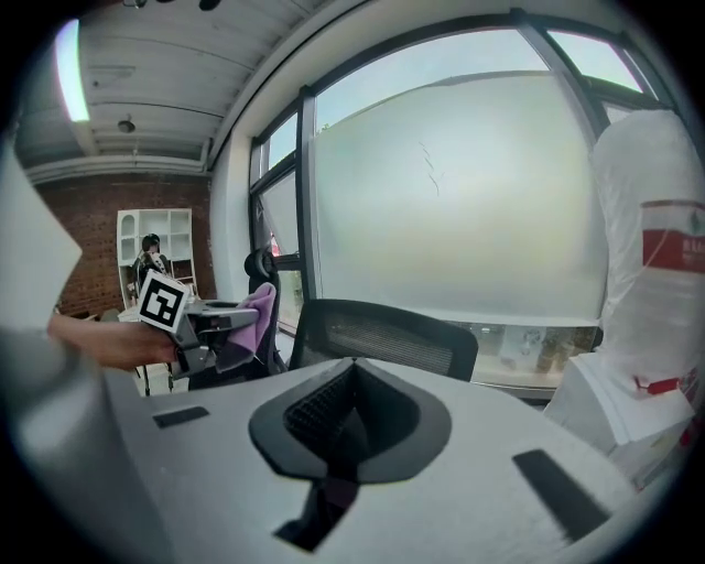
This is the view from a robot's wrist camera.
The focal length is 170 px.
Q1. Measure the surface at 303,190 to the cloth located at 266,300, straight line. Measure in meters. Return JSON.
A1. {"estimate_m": 0.993}

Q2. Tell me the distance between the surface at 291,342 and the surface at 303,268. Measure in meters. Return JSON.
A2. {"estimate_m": 0.655}

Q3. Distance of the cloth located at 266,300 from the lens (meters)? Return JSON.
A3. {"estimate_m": 0.290}

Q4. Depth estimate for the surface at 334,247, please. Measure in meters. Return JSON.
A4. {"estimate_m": 1.075}

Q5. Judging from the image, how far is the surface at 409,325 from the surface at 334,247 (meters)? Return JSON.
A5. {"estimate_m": 0.857}

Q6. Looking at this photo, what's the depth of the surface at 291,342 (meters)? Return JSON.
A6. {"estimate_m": 1.289}

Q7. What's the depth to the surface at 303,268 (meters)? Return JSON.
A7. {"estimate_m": 1.107}

